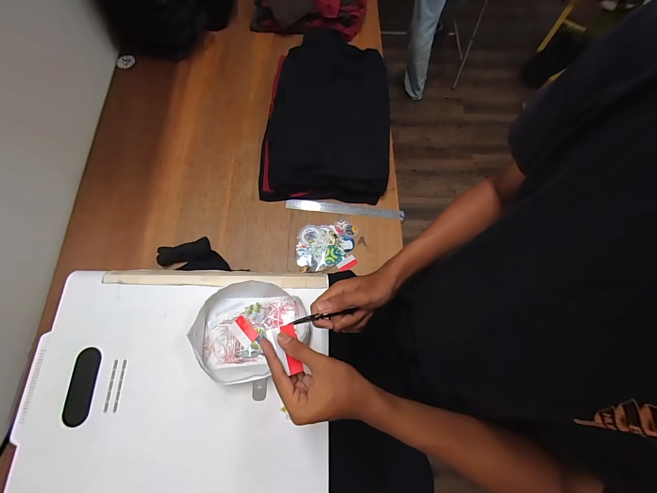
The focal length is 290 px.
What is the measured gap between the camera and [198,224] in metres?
0.766

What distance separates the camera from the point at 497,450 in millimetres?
323

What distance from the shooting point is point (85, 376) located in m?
0.498

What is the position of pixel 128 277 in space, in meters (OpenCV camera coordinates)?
(-0.384, 0.061, 0.552)

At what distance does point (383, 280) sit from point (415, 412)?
0.543 ft

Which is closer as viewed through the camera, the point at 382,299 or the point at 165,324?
the point at 382,299

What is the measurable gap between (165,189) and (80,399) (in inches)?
20.79

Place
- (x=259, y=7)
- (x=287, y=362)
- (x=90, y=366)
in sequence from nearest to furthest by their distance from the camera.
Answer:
(x=287, y=362) < (x=90, y=366) < (x=259, y=7)

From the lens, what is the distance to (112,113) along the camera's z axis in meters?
0.896

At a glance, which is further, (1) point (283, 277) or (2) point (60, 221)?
(2) point (60, 221)

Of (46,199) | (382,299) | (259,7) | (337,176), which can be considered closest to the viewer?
(382,299)

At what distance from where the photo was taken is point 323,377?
1.078 ft

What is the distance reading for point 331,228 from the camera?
0.773 m

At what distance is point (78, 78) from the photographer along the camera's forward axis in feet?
2.765

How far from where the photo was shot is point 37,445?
461 mm

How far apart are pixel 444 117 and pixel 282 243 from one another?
64.31 inches

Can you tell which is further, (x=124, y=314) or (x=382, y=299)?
(x=124, y=314)

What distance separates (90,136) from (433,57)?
2137 mm

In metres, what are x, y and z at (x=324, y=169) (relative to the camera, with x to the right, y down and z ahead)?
(-0.010, -0.202, 0.748)

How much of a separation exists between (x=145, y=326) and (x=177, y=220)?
33.4 cm

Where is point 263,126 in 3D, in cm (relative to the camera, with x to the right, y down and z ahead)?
(-19.6, -36.3, 86.9)

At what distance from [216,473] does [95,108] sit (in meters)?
1.046

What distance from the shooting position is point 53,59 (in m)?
0.790
